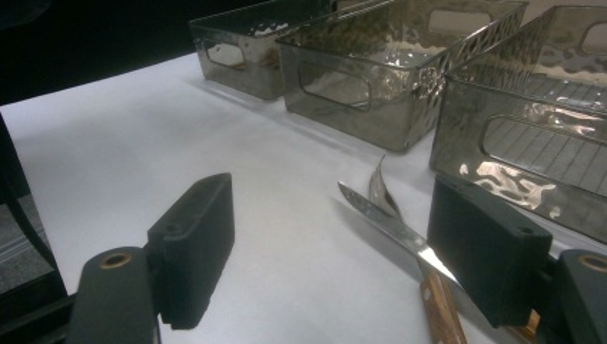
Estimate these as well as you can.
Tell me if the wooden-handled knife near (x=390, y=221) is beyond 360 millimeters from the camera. no
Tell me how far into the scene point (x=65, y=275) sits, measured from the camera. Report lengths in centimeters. 19.5 centimeters
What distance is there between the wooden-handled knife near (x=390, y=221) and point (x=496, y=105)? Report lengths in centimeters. 9.5 centimeters
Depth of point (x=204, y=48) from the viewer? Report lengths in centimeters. 41.1 centimeters
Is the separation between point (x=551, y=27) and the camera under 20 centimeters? no
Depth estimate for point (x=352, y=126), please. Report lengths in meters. 0.288 meters
